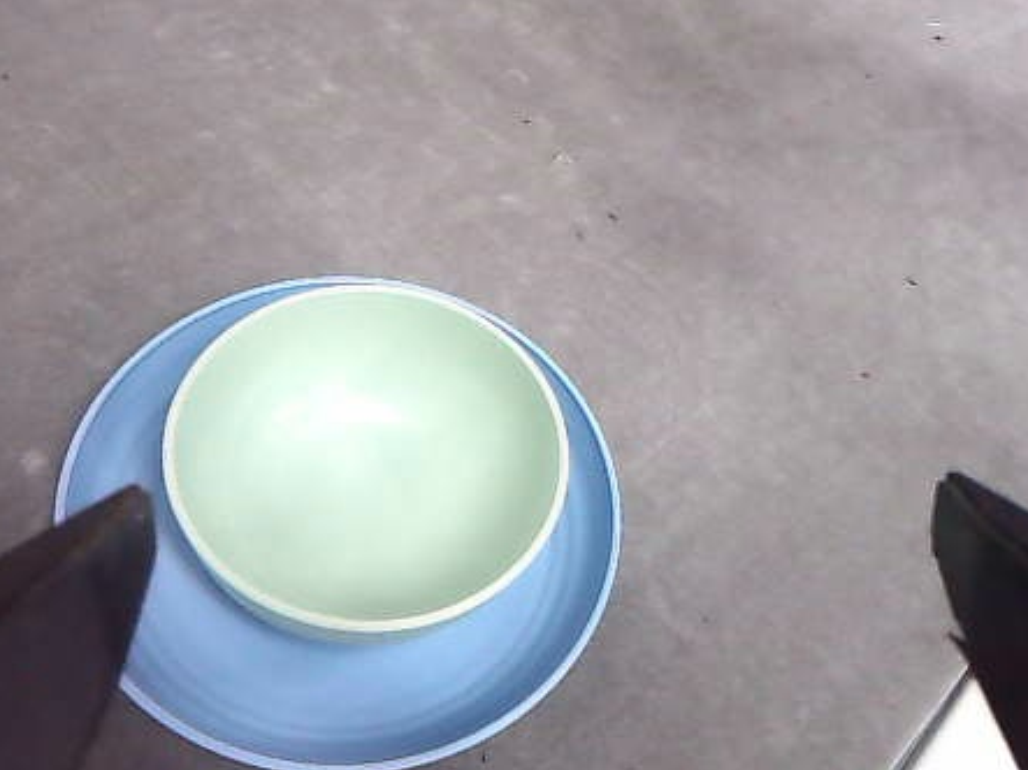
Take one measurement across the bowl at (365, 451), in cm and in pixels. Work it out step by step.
Actual size ≈ 13.8 cm
Opposite edges: (163, 462), (567, 462)
Apparent size = 567 - 163 = 404 px
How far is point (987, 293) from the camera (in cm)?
57.1
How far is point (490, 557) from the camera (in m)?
0.372
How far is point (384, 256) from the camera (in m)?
0.498
